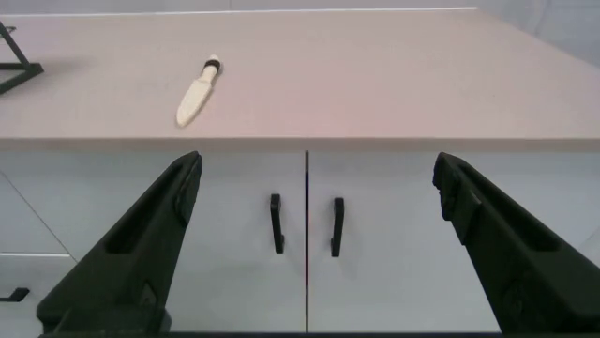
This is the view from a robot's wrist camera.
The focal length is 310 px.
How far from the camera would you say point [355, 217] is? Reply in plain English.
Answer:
Depth: 417 millimeters.
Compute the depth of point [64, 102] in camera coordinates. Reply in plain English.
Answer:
I'd estimate 400 millimeters.
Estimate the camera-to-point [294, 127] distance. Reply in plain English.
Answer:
Point [294, 127] sits about 344 millimeters away.
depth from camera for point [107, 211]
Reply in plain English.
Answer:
Point [107, 211] sits about 422 millimeters away.
